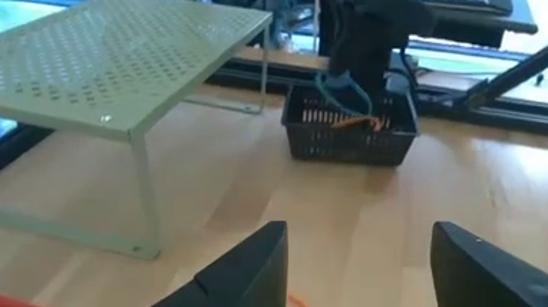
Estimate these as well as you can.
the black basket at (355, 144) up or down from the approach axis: down
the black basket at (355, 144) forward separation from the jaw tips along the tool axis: 40.7 centimeters
